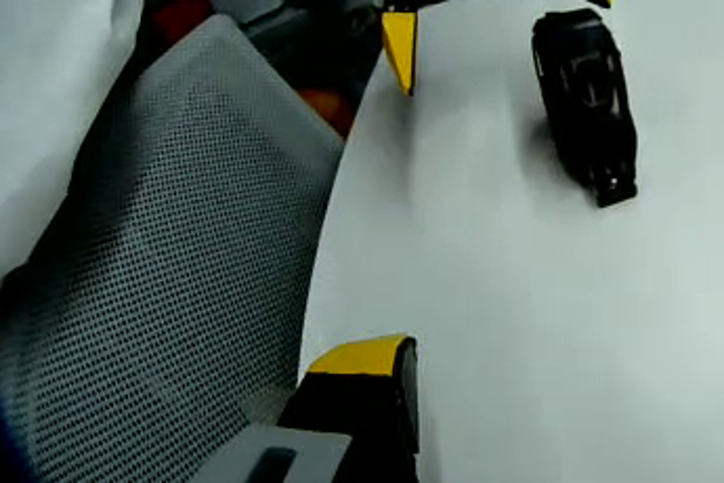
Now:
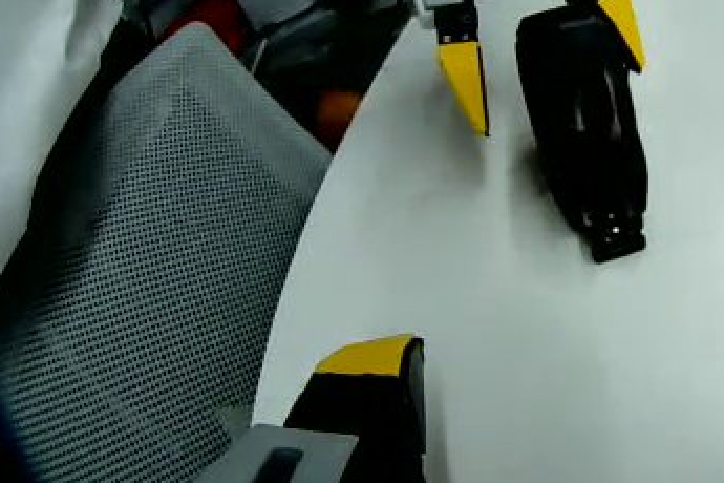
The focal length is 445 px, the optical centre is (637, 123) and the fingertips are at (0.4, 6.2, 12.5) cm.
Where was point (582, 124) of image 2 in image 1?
[594, 102]
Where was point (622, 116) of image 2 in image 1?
[619, 98]
